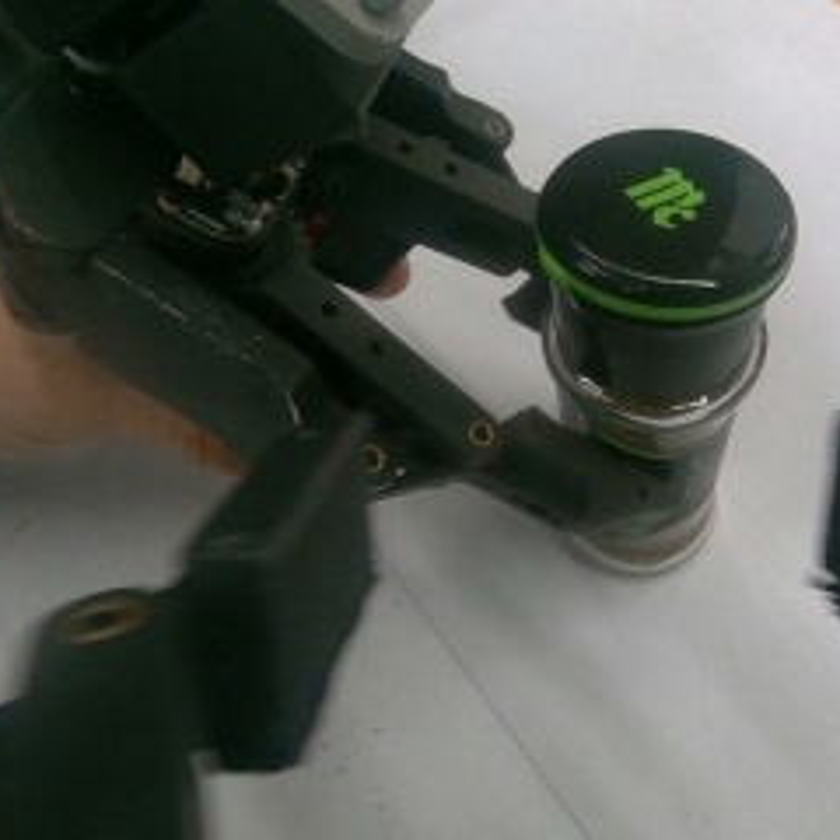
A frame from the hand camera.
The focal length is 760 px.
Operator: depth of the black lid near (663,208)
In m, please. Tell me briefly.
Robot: The black lid near (663,208) lies at roughly 0.118 m from the camera.
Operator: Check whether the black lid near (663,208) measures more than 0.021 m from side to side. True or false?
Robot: True.
